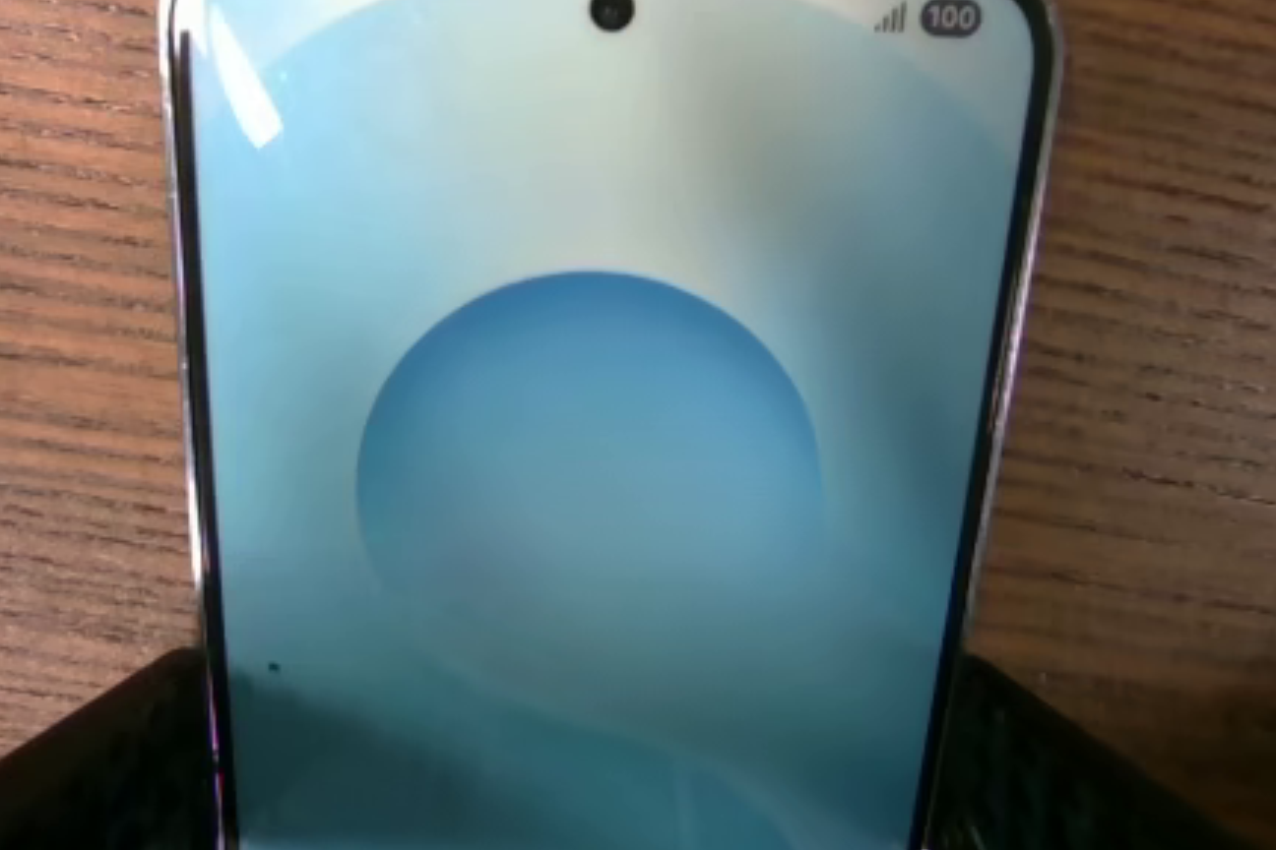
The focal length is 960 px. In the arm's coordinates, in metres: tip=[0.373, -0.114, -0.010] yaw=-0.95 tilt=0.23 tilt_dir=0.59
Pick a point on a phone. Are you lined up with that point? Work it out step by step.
Phone: at (595, 396)
Spot straight below the gripper: (571, 706)
Error right in the picture ≈ 0.002 m
Error up in the picture ≈ 0.033 m
Picture right, in the arm's axes = (cos(yaw), sin(yaw)) = (cos(-0.95), sin(-0.95)) = (0.582, -0.813)
Picture up, in the arm's axes = (-sin(yaw), cos(yaw)) = (0.813, 0.582)
Move = error right × picture right + error up × picture up = 0.002 × (0.582, -0.813) + 0.033 × (0.813, 0.582) = (0.028, 0.018) m
New position = tip + move = (0.373, -0.114) + (0.028, 0.018) = (0.401, -0.096) m
Length of the move = √(0.028² + 0.018²) = 0.033 m
Lined up (within 0.02 m)? 0.033 ≥ 0.02, so no
